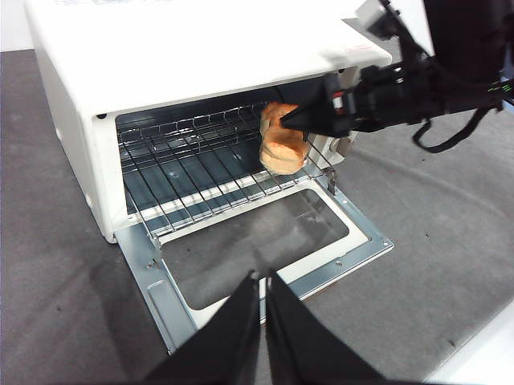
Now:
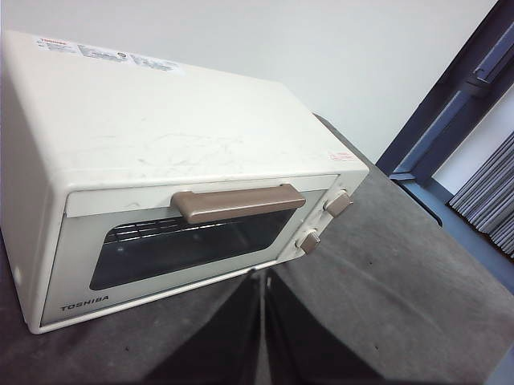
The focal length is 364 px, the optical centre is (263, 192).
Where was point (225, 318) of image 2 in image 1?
on the gripper
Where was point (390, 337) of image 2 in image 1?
[443, 225]
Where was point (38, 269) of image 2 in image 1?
[95, 187]
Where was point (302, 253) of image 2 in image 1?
[341, 157]
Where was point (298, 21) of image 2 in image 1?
out of view
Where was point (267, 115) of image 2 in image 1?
[275, 22]
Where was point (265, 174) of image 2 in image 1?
[269, 77]
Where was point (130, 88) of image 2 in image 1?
[137, 23]
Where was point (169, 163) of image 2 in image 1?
[175, 80]
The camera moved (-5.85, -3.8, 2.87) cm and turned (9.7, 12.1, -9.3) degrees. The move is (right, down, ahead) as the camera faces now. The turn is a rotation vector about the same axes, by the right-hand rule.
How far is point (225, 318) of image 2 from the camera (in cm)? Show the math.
Same point in image 1: it moves with the camera, so can't triangulate
Estimated depth ≈ 8.8 cm
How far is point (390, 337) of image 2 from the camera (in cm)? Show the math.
Same point in image 1: (443, 225)
Lens distortion: small
Corrected for the turn = (443, 225) rotated by (-9.7, -12.1, 9.3) degrees = (348, 306)
Shift in x = 348 - 390 = -42 px
Pixels from centre = 348 - 263 = 85 px
Depth = (focal length · move right - pixels from centre · move ahead) / shift = (364 · (-5.85) - 85 · 2.87) / (-42) = (-2129.4 - 243.95) / (-42) = -2373.35 / (-42) = 56.5 cm
